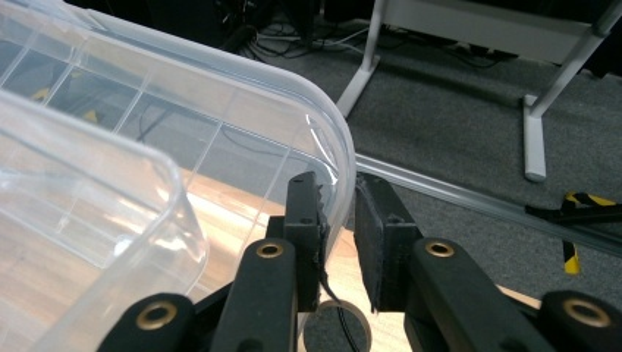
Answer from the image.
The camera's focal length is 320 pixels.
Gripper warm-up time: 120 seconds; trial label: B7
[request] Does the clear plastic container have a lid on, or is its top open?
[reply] Its top is open.
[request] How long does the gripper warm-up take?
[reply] 120 seconds
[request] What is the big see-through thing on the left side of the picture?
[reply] It is a clear plastic container.
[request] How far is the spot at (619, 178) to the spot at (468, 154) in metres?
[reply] 0.556
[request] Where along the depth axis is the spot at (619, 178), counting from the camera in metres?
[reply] 1.188
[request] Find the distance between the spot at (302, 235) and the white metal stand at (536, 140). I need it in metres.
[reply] 1.482
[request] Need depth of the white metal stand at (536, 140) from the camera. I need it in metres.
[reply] 1.248
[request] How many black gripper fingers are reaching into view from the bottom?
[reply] Two
